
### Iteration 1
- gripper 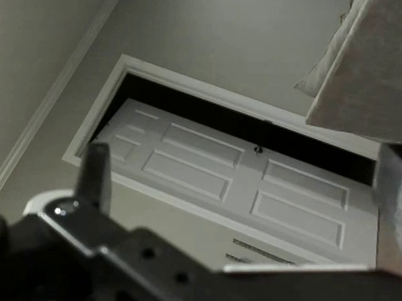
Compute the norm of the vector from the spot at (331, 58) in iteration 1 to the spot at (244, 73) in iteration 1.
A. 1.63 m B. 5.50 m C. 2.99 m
A

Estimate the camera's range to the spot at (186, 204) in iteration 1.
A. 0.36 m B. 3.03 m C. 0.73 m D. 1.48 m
B


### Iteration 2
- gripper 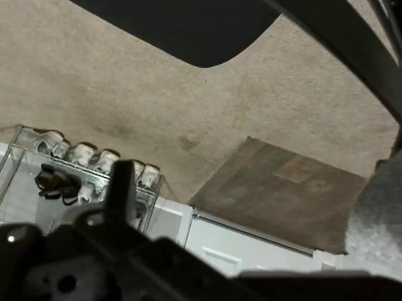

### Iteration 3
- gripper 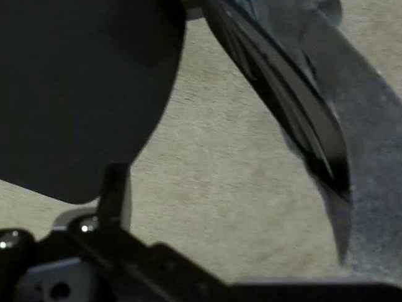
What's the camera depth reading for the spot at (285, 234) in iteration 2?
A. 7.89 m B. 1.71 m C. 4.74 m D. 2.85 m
D

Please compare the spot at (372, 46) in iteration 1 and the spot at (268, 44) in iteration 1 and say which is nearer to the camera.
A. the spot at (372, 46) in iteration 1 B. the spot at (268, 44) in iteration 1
A

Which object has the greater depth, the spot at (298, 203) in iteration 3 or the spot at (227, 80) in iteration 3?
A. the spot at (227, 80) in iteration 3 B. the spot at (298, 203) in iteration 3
B

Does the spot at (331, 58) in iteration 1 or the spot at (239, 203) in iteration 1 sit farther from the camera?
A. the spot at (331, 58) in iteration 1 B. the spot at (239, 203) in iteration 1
B

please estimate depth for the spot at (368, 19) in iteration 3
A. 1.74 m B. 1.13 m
B

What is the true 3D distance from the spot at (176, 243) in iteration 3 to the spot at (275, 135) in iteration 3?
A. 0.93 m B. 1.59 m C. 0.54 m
C

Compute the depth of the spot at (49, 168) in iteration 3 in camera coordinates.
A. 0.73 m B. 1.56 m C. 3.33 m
A

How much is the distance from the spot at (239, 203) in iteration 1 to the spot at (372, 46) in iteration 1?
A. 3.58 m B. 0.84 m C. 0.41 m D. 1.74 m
D

